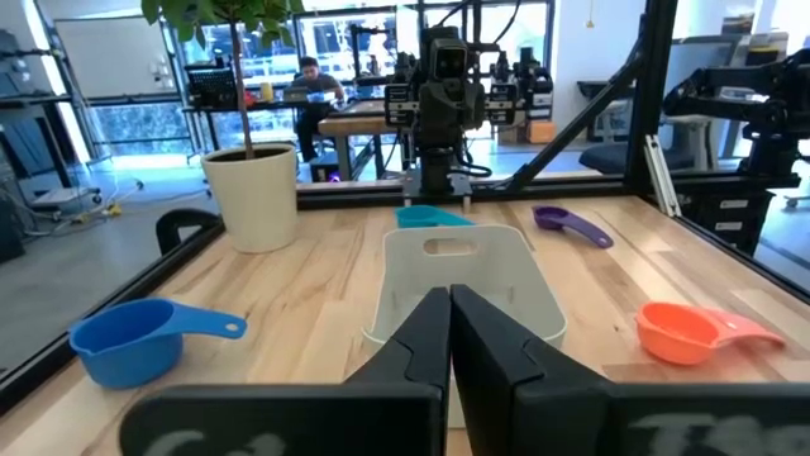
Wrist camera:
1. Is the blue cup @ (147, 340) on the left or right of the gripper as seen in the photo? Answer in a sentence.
The side of the gripper that the blue cup @ (147, 340) is on is the left.
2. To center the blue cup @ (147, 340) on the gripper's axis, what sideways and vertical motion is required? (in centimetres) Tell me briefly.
Move 23.3 centimetres left and 14.8 centimetres down.
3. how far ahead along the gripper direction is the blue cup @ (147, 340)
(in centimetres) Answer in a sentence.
Depth-wise, along the approach, the blue cup @ (147, 340) lies in front of the fingers by 19.5 centimetres.
